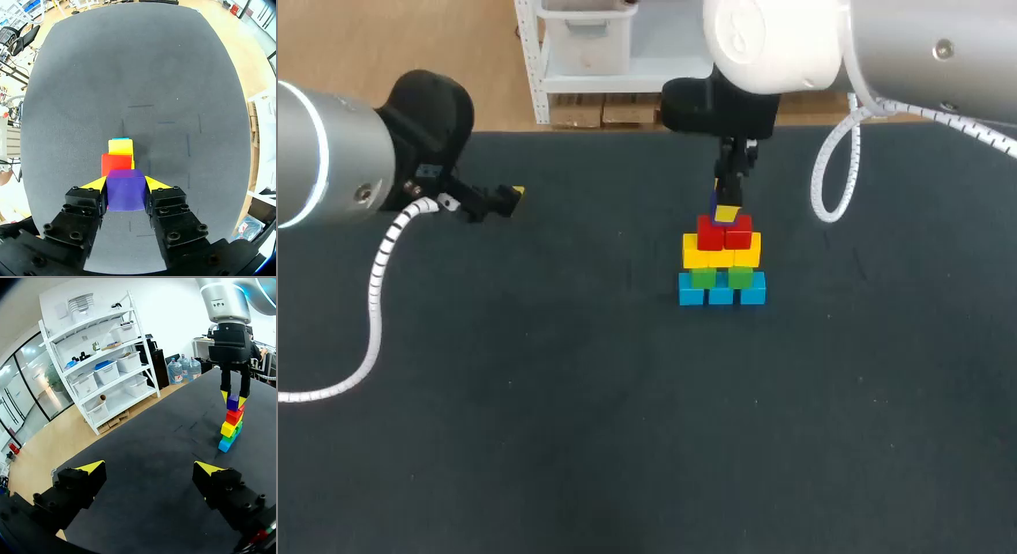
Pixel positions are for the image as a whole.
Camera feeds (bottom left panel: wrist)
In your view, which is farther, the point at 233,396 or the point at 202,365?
the point at 202,365

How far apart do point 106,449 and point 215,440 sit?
0.37 m

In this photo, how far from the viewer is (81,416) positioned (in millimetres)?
2202

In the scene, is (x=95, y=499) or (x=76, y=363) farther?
(x=76, y=363)

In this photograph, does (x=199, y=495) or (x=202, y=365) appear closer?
(x=199, y=495)

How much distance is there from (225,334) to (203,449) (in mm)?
306

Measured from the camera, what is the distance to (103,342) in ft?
5.03

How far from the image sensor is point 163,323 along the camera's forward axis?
1751 millimetres

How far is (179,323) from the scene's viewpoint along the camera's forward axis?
184.2cm

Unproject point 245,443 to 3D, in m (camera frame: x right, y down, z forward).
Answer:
(0.325, 0.085, 0.254)

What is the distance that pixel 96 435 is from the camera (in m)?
1.64

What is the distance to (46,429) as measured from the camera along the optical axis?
2350 millimetres

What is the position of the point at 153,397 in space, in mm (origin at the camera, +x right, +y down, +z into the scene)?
(254, -304, 1937)

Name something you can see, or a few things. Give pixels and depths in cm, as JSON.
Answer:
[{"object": "purple cube", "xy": [234, 400], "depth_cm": 21.3}]

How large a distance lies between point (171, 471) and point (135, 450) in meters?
0.13

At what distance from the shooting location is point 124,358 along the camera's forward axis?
1.39m

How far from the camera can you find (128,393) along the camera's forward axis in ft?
6.16

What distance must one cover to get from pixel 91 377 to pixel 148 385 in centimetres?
99.8
